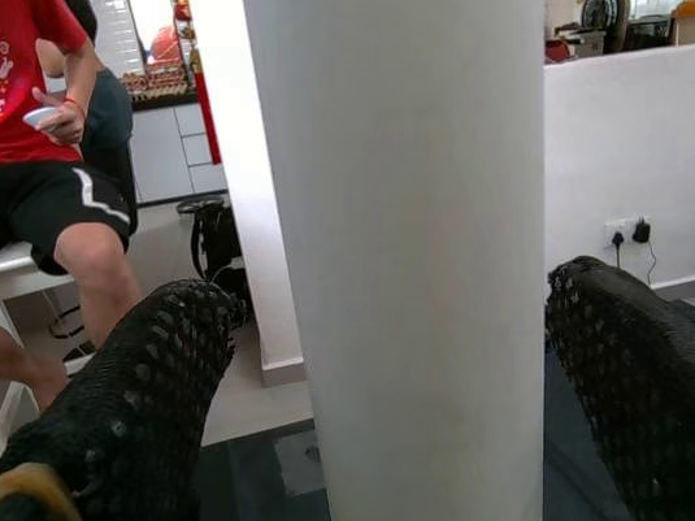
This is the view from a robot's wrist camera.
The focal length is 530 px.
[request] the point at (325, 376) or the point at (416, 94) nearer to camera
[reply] Measured from the camera, the closer of the point at (325, 376) and the point at (416, 94) is the point at (416, 94).
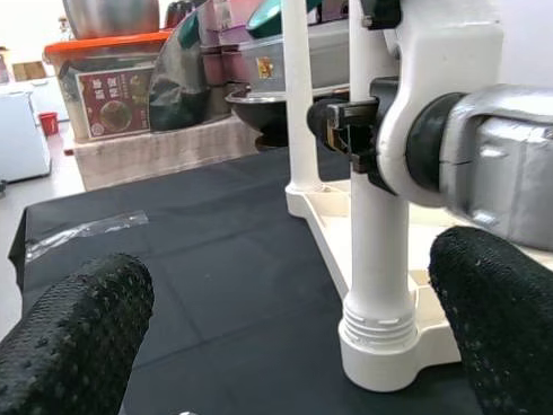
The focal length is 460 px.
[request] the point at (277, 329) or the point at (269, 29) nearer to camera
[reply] Measured from the camera, the closer of the point at (277, 329) and the point at (269, 29) is the point at (277, 329).
